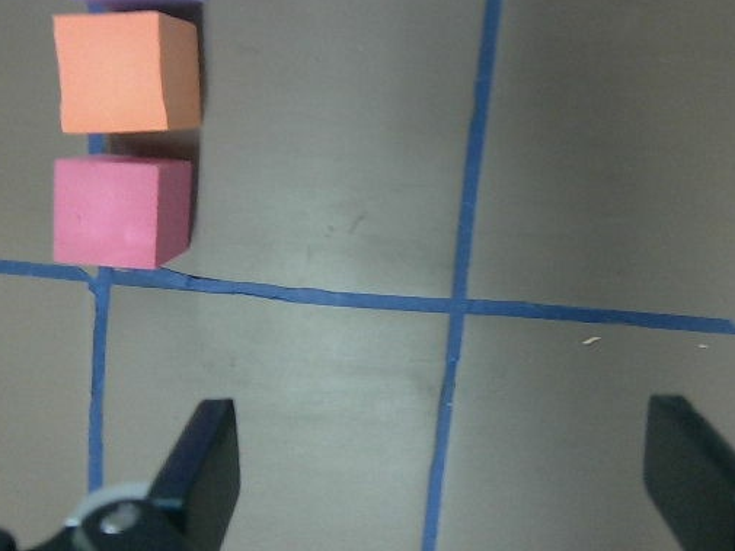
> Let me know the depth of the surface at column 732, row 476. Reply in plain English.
The surface at column 732, row 476 lies at roughly 11.0 centimeters from the camera.
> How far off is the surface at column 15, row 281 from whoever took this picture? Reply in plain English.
The camera is separated from the surface at column 15, row 281 by 45.9 centimeters.
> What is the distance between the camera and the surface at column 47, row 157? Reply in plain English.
Relative to the camera, the surface at column 47, row 157 sits at a depth of 43.6 centimeters.
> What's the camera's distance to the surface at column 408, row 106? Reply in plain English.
The distance between the lens and the surface at column 408, row 106 is 41.1 centimeters.
